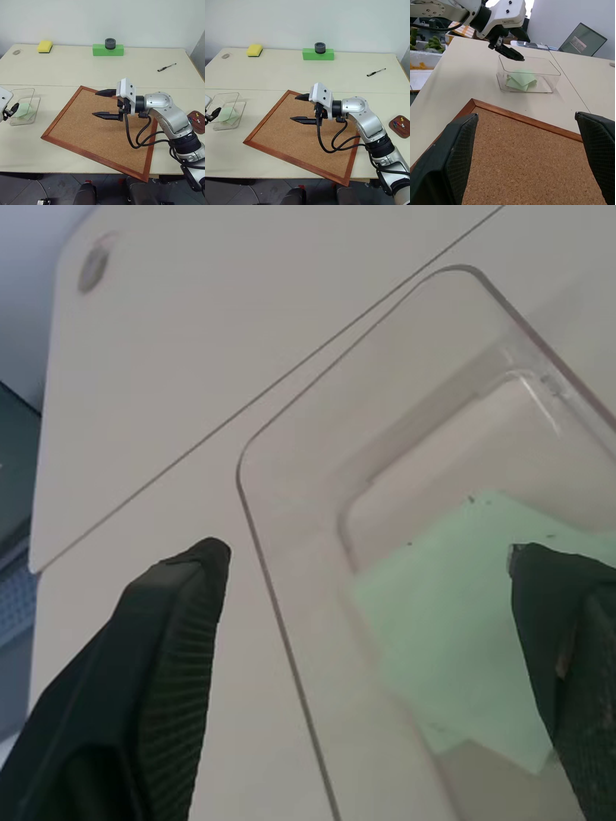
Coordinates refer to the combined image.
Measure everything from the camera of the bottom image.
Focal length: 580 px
Operator: closest to cam between the spot at pixel (201, 569) and the spot at pixel (525, 469)?
Robot: The spot at pixel (201, 569)
Operator: Report the point-to-point distance between the spot at pixel (408, 620) and the spot at pixel (201, 569).
Robot: 0.121 metres
Operator: Depth to the spot at pixel (326, 587), please.
Robot: 0.225 metres
Operator: From where this photo was taken, how far away is the spot at pixel (78, 295)?
Robot: 0.571 metres
Operator: What's the z-distance of the spot at pixel (584, 793) from the camera?
Robot: 0.076 metres
Operator: What's the range from the camera to the spot at pixel (569, 494)?
Robot: 0.172 metres
